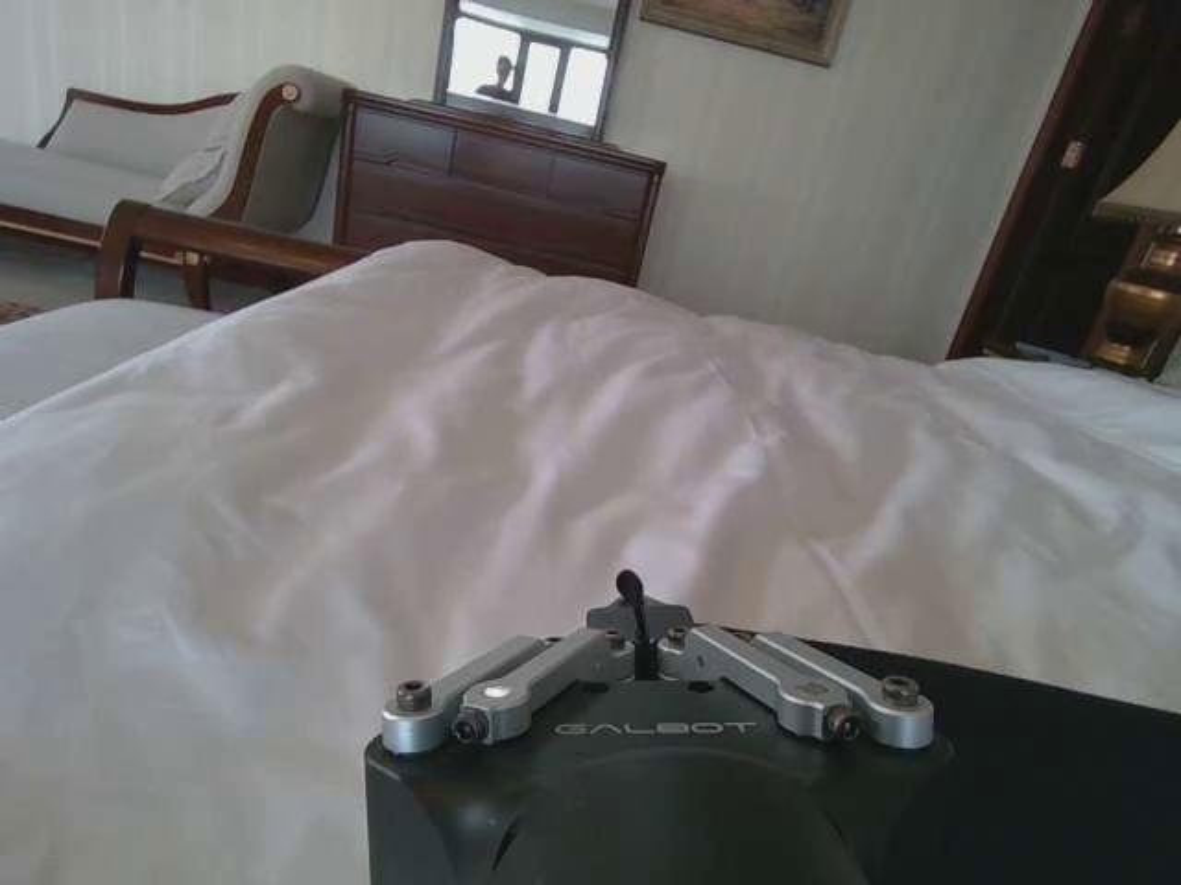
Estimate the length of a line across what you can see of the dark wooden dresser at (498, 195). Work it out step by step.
Actual span ~ 113.5 cm
Edges: (341, 168), (651, 222)
Span in pixels = sqrt((651 - 341)**2 + (222 - 168)**2) = 315 px
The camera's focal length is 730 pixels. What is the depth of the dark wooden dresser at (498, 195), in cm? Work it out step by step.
Depth = focal length * actual span / span in pixels = 730 * 113.5 / 315 = 263.0 cm
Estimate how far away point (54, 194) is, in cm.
230.7
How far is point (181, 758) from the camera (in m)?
0.230
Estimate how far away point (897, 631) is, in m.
0.390
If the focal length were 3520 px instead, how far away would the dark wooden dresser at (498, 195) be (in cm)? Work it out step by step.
Depth = focal length * actual span / span in pixels = 3520 * 113.5 / 315 = 1268.3 cm
